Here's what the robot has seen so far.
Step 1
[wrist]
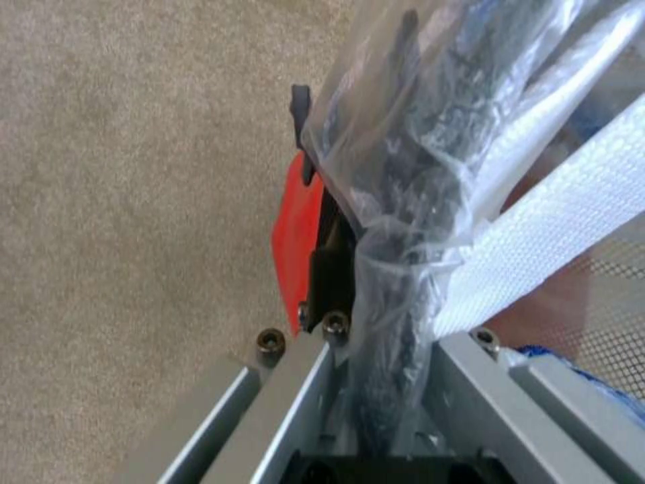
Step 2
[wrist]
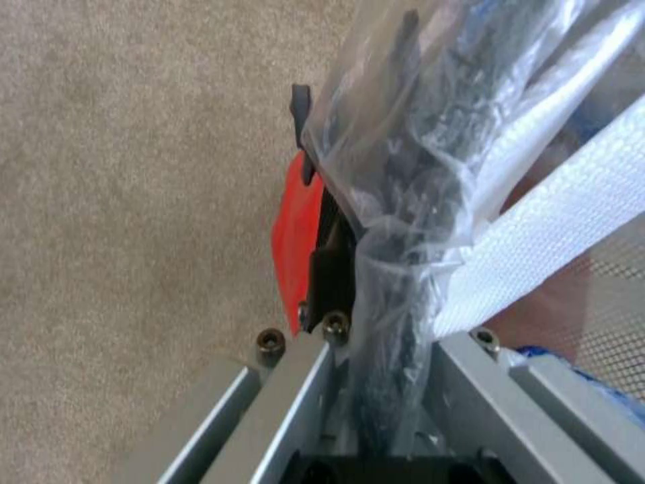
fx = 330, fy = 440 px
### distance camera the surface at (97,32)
approximately 38.2 cm

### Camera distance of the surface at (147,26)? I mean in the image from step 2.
approximately 39.8 cm

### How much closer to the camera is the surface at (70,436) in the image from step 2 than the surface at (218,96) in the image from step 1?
9.0 cm

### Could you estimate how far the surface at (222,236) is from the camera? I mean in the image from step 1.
approximately 40.2 cm

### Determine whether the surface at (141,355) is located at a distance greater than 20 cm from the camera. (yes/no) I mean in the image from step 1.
yes

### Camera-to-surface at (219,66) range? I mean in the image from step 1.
approximately 42.6 cm

